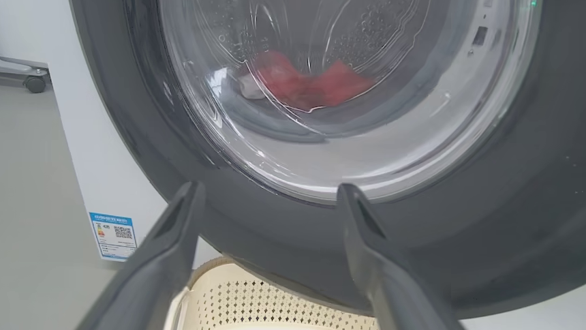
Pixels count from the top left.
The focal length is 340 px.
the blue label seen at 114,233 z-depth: 0.495 m
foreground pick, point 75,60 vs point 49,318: point 75,60
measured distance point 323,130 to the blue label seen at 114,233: 0.349 m
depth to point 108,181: 0.435 m
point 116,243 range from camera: 0.508 m
